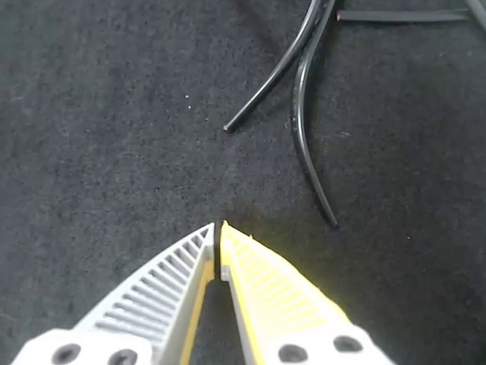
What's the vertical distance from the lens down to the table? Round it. It's 14 centimetres up.
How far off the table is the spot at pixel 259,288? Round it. It's 4 centimetres up.
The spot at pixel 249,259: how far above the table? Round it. It's 3 centimetres up.
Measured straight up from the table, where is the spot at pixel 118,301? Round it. It's 5 centimetres up.
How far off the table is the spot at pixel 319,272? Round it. It's 0 centimetres up.
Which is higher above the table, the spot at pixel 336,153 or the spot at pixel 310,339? The spot at pixel 310,339 is higher.
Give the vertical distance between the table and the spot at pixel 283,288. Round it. It's 4 centimetres up.
